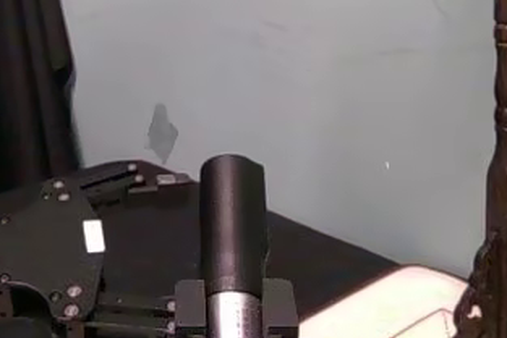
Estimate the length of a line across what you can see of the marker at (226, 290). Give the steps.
Real span ≈ 1.4 cm
Edges: (205, 291), (262, 290)
Span in the image = √((262 - 205)² + (291 - 290)²) = 57 px
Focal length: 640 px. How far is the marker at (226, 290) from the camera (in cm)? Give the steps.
Depth = focal length · real span / span in the image = 640 · 1.4 / 57 = 15.7 cm
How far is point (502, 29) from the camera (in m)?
0.290
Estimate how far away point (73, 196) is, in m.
0.313
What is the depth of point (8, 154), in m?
0.888
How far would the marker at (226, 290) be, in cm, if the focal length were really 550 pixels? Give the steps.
Depth = focal length · real span / span in the image = 550 · 1.4 / 57 = 13.5 cm
